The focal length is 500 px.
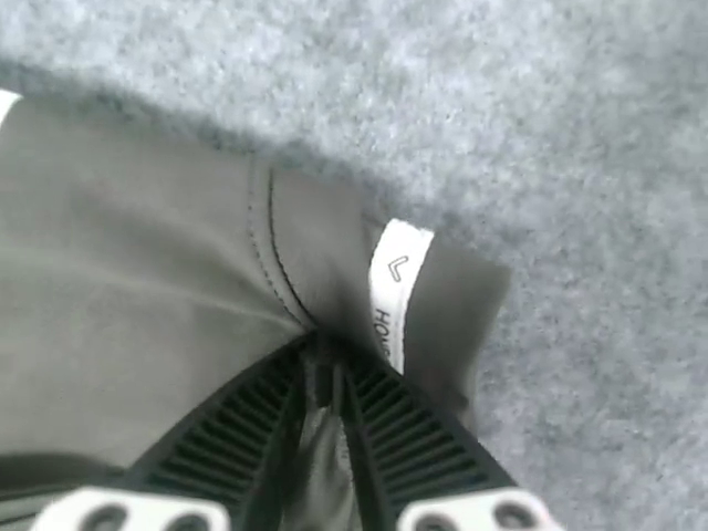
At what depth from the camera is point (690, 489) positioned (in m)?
0.144

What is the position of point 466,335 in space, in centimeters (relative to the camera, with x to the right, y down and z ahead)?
(2.4, 1.6, 11.7)

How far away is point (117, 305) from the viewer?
0.368 feet

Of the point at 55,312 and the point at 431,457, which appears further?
the point at 55,312

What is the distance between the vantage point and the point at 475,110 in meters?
0.109

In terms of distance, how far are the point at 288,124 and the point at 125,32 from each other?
0.119 feet

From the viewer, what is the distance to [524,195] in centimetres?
11.5

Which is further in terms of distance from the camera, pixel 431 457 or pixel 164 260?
pixel 164 260

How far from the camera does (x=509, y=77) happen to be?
10.7 centimetres

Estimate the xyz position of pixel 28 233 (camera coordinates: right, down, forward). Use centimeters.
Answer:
(-7.1, -0.7, 10.6)

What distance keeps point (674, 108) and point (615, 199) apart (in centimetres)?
2.3

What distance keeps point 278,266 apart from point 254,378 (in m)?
0.025

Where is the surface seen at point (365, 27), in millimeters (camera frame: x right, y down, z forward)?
(0, -49, 103)

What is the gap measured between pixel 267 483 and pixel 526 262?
7.6 cm

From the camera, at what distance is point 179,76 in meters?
0.104

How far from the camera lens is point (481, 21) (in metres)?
0.103

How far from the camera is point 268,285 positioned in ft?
0.366

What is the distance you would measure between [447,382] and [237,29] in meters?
0.091

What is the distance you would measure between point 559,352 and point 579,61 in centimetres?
6.9

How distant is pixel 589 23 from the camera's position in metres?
0.104
